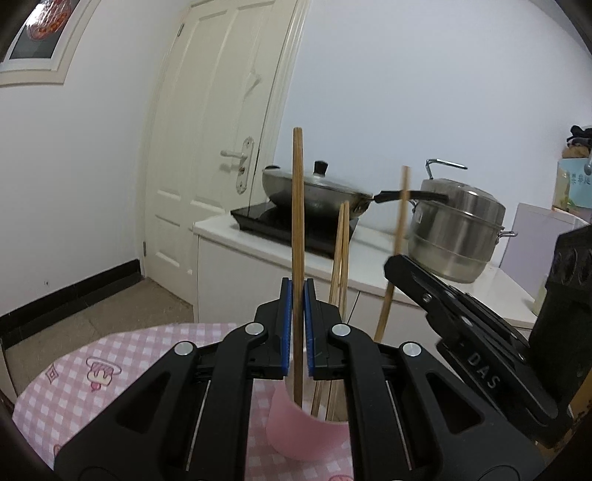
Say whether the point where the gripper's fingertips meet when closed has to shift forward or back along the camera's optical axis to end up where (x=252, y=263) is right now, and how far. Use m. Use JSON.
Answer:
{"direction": "forward", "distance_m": 0.338}

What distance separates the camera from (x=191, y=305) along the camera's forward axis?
1312mm

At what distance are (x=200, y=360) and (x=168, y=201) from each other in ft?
4.389

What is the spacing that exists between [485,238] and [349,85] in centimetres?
73.2

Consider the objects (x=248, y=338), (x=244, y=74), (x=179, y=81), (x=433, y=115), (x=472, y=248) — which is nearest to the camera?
(x=248, y=338)

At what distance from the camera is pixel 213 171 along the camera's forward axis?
3.387ft

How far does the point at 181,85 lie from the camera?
1006 mm

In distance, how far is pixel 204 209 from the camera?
109.4cm

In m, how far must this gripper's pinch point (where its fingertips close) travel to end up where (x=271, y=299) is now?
0.363

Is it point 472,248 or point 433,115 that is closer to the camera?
point 472,248

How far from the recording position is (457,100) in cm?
63.7

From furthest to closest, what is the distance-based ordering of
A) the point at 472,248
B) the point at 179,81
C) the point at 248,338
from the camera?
the point at 179,81
the point at 472,248
the point at 248,338

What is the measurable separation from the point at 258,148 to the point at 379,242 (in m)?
0.621

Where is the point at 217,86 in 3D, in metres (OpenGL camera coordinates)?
(-0.405, 0.712, -0.940)

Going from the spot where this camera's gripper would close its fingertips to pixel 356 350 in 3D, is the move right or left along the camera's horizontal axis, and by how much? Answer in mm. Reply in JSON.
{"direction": "right", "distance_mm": 19}

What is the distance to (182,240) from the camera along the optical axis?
119.3 centimetres

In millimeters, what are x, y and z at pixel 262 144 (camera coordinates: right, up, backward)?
(-152, 354, -922)

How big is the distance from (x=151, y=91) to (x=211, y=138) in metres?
0.685

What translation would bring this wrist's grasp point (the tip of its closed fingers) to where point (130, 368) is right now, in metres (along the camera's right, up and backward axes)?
(-0.199, -0.132, -0.047)

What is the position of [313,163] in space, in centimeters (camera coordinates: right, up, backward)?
(6.0, 25.7, -88.2)

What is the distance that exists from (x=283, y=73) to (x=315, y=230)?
742 mm

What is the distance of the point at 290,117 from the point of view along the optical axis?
34.27 inches

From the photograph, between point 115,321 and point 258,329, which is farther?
point 115,321

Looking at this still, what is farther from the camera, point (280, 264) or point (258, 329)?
point (280, 264)

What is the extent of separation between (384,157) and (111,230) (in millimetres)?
1592

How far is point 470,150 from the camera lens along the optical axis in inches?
26.28

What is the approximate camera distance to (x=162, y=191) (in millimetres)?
1180
